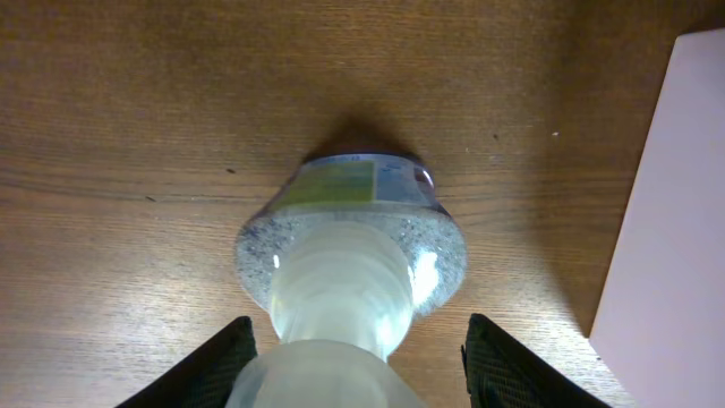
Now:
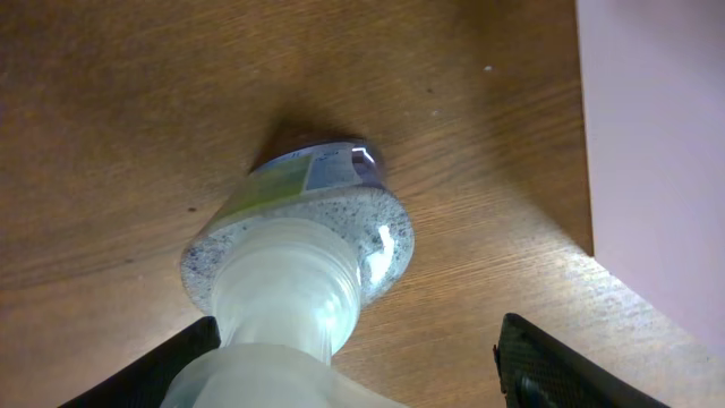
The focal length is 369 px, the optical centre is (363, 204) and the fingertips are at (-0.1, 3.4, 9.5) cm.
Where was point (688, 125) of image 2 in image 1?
out of view
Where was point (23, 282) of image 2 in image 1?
[37, 185]
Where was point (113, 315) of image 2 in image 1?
[116, 245]
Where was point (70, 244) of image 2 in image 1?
[102, 164]
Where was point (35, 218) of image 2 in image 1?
[76, 128]
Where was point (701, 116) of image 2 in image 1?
out of view
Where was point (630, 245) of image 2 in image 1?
[632, 340]
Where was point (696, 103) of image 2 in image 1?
out of view
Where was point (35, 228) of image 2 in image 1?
[72, 138]
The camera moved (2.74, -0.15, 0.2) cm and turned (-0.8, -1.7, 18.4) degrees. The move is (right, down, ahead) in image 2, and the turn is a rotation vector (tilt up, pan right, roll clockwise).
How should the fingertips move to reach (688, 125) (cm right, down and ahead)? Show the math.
Match in image 1: out of view, so can't triangulate
Depth by eye ≈ 14.0 cm
Right of the camera ≈ 12.5 cm
Down from the camera ≈ -3.1 cm
Offset = (right, down, depth) - fingertips = (12.5, -3.1, 14.0) - (-0.1, 3.4, 9.5) = (12.6, -6.5, 4.5) cm
Between the fingers? no
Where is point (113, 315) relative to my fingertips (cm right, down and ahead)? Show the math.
Match in image 1: (116, 245)
Lens distortion: small
With the camera's turn undone = (116, 245) rotated by (0.8, 1.7, -18.4) degrees = (156, 312)
Disparity in x = 156 - 113 = 43 px
Pixels from centre = 156 - 363 = -207 px
Depth = (focal length · move right - pixels from centre · move ahead) / disparity = (369 · 2.74 - (-207) · 0.2) / 43 = (1011.06 - (-41.4)) / 43 = 1052.46 / 43 = 24.5 cm
Right of the camera ≈ -16.8 cm
Down from the camera ≈ 7.4 cm
Offset = (right, down, depth) - fingertips = (-16.8, 7.4, 24.5) - (-0.1, 3.4, 9.5) = (-16.7, 4.0, 15.0) cm
Between the fingers? no
